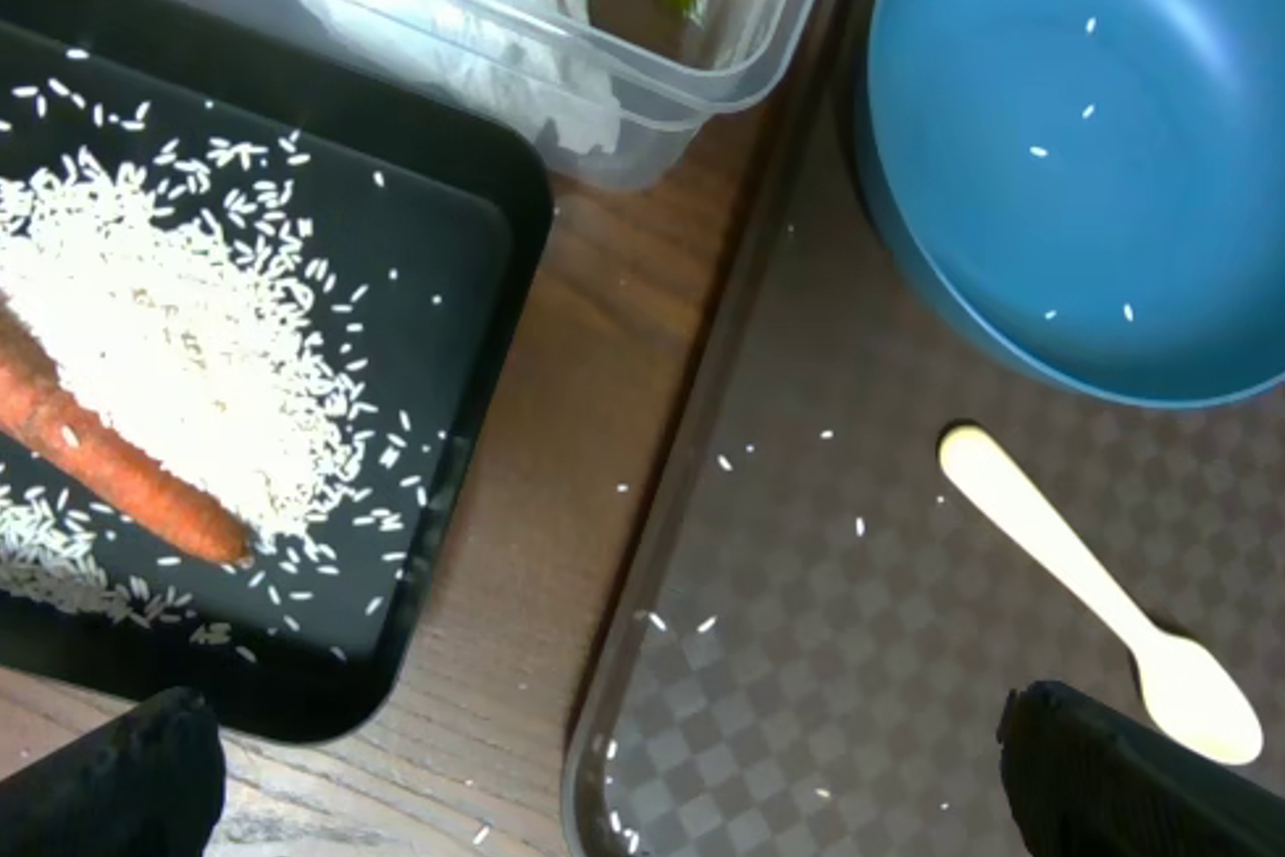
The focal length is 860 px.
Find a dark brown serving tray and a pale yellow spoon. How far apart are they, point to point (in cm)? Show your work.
Dark brown serving tray: at (823, 648), depth ≈ 29.5 cm
Pale yellow spoon: at (1204, 713), depth ≈ 31.1 cm
Offset in the image plane ≈ 14.8 cm
Depth offset = 31.1 - 29.5 = 1.6 cm
Distance = sqrt(offset in the image plane^2 + depth offset^2) = sqrt(14.8^2 + 1.6^2) = 14.9 cm
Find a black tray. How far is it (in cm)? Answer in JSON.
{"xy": [450, 222], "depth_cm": 28.7}
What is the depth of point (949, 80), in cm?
31.9
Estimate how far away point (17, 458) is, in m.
0.257
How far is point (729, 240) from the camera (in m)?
0.305
